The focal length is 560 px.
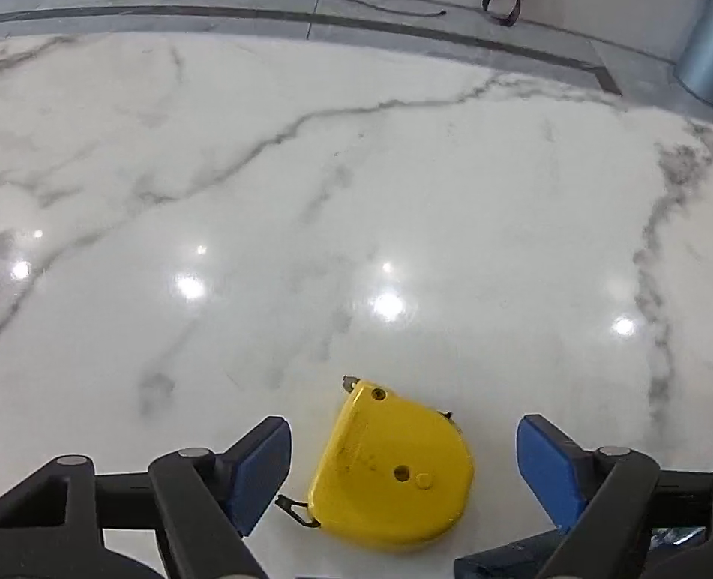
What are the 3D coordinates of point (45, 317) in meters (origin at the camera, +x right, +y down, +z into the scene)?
(-0.129, 0.011, 0.206)

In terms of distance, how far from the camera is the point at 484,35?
129.0cm

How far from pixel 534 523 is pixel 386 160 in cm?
19.3

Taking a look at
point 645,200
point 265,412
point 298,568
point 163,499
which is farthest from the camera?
point 645,200

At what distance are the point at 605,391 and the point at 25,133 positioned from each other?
331 mm

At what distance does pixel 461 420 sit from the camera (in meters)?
0.202

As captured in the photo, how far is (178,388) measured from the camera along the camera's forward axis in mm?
197

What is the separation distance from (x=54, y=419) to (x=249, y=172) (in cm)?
15.1

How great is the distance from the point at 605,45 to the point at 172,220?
5.116ft

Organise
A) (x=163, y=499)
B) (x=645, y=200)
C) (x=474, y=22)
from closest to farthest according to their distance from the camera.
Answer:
(x=163, y=499), (x=645, y=200), (x=474, y=22)

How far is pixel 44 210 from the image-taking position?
0.791 feet

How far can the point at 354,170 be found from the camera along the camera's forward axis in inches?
11.09

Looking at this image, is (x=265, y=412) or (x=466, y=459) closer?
(x=466, y=459)

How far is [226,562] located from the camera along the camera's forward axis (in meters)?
0.066

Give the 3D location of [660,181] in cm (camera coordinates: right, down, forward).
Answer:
(19.5, -7.0, 31.9)

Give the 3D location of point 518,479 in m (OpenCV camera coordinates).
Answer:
(0.058, 0.069, 0.189)

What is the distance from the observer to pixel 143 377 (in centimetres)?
19.7

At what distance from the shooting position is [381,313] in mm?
228

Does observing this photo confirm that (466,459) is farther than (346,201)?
No

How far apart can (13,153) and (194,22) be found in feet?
3.486

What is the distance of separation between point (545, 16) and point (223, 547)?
1.627 metres

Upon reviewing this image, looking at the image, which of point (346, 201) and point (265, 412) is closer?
point (265, 412)

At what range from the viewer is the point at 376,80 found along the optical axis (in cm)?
33.9
